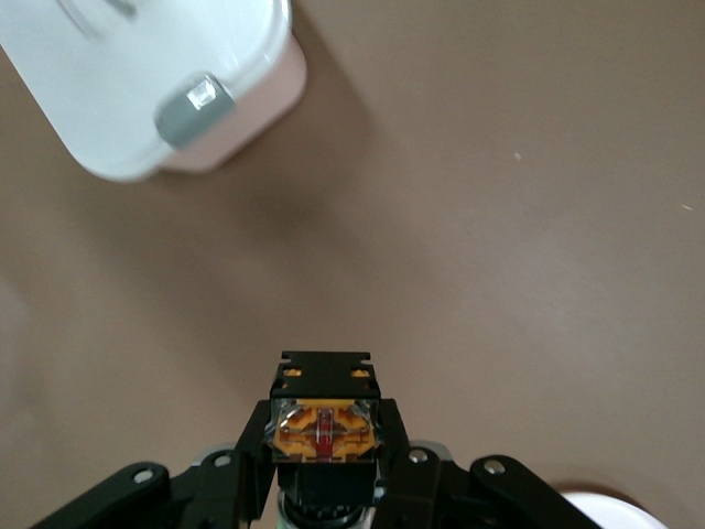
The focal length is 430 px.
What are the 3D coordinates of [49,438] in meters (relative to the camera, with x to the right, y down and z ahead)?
(-0.425, 0.239, 0.587)

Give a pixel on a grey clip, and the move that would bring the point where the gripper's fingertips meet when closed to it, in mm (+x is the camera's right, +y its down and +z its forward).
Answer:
(198,109), offset (-115, -186, 179)

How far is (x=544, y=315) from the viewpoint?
0.446 meters

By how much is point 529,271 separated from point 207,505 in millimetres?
418

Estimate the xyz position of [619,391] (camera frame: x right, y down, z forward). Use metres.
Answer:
(0.272, 0.129, 0.435)

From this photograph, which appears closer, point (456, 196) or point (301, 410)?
point (301, 410)

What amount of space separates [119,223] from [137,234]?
30mm

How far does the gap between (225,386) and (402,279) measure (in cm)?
25.7

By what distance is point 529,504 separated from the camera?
0.094 metres

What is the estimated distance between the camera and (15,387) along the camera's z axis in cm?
59.3

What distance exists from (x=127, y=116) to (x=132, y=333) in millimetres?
302

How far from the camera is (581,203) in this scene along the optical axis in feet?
1.421

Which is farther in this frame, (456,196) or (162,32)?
(456,196)

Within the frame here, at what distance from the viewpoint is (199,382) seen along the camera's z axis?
533 millimetres

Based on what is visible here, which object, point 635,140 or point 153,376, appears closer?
point 635,140

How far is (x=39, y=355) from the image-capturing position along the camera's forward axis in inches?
22.93

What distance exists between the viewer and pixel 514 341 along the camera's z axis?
17.86 inches

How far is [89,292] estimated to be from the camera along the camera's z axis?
0.560 meters
